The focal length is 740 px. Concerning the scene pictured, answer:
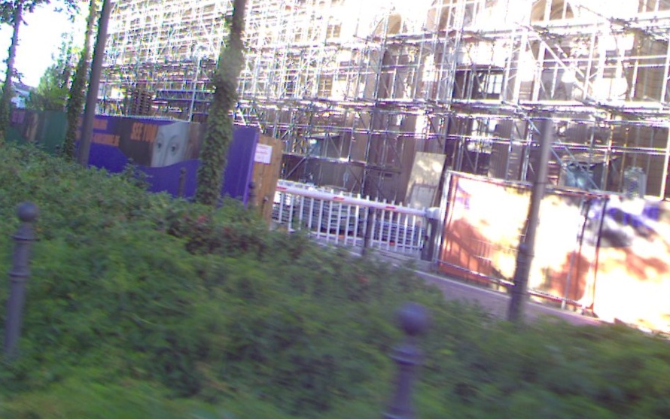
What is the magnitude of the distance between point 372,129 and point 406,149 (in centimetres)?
239

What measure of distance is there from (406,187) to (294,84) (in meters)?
8.13

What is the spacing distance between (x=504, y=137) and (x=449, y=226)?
299 inches

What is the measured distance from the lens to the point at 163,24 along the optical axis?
41733 mm

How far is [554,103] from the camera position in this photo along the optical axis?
17889mm

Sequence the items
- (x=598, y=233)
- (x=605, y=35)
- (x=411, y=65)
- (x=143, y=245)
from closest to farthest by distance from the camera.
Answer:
(x=143, y=245) < (x=598, y=233) < (x=605, y=35) < (x=411, y=65)

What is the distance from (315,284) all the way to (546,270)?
8167 mm

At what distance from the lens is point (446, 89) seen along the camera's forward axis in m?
22.0

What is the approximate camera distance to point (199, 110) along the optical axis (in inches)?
1502

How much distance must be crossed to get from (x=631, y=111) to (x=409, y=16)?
1072 centimetres

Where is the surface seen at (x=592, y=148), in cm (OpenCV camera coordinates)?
(603, -137, 1681)

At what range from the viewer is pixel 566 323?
10921mm

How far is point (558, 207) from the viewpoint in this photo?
516 inches

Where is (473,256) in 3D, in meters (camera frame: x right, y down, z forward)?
(2.78, 0.90, 14.66)

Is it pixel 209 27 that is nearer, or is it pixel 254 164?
pixel 254 164

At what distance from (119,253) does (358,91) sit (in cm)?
2376

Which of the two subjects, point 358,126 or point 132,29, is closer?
point 358,126

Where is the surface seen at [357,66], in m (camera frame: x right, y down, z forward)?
(0.88, -5.27, 28.28)

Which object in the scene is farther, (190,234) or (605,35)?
(605,35)

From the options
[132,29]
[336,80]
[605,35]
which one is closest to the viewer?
[605,35]

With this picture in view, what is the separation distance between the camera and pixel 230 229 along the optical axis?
24.0 ft

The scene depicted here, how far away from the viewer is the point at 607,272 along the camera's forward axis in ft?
39.5

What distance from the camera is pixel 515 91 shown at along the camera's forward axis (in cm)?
2190
